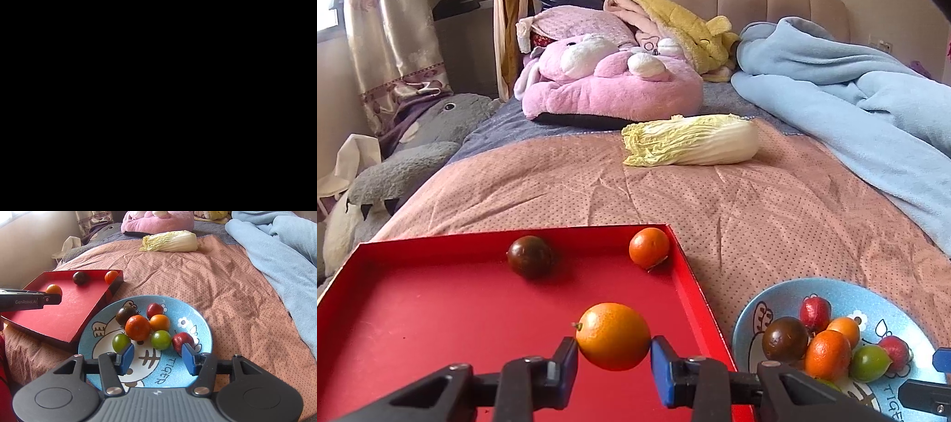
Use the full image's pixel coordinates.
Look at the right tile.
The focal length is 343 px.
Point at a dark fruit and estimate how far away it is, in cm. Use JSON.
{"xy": [531, 256], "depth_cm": 29.5}
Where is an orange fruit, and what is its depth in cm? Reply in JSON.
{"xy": [614, 335], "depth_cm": 14.4}
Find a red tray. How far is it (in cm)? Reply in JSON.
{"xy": [423, 328], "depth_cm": 25.5}
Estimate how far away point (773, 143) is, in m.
0.519
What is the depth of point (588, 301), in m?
0.287
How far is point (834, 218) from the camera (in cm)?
36.3
